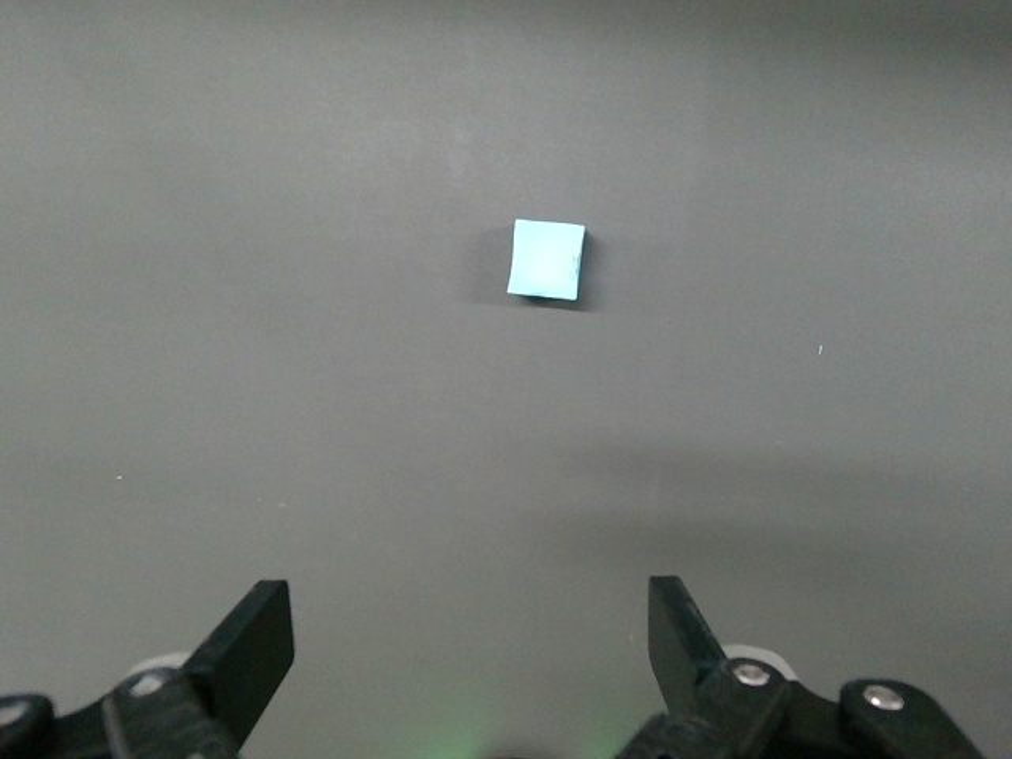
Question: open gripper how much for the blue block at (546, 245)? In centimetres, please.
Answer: Close to 5.5 cm.

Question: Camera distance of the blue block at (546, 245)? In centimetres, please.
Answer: 50.5 cm or so.

